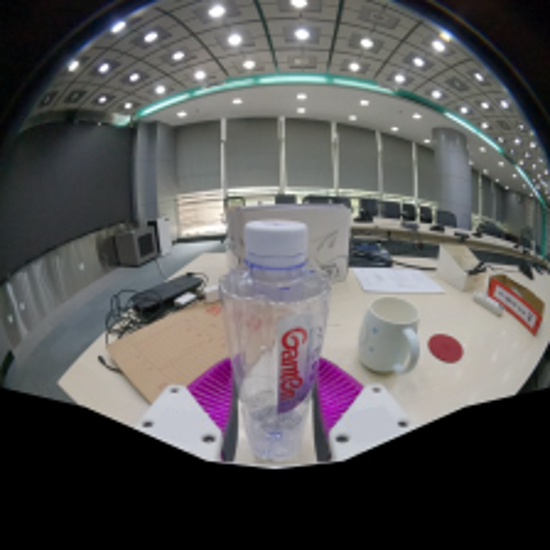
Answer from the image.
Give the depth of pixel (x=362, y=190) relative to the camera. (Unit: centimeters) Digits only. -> 498.6
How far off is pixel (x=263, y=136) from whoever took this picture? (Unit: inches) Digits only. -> 171.2
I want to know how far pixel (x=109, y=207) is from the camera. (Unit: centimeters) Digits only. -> 290.1
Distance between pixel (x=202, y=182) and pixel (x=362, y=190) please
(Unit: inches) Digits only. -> 158.3
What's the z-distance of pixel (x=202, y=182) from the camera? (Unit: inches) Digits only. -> 181.0
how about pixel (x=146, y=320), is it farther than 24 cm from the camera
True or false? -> True
